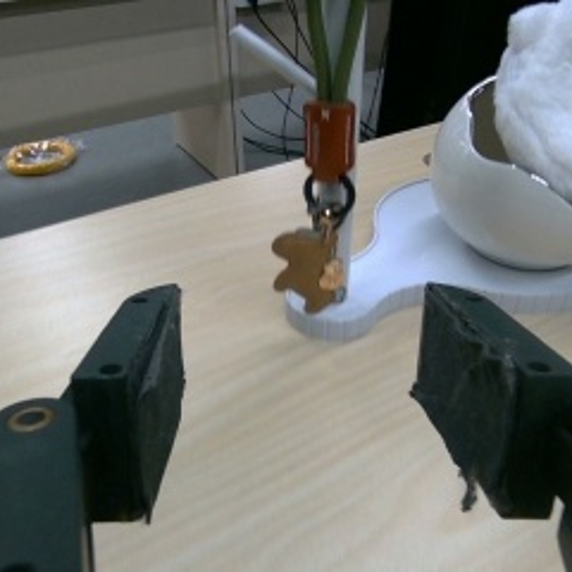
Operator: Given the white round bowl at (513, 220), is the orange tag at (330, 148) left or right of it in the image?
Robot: Left.
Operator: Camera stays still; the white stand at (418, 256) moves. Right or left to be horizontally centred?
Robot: Left.
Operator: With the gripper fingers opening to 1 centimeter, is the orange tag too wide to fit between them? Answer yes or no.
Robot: Yes.
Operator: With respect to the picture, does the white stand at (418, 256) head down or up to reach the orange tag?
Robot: Up.
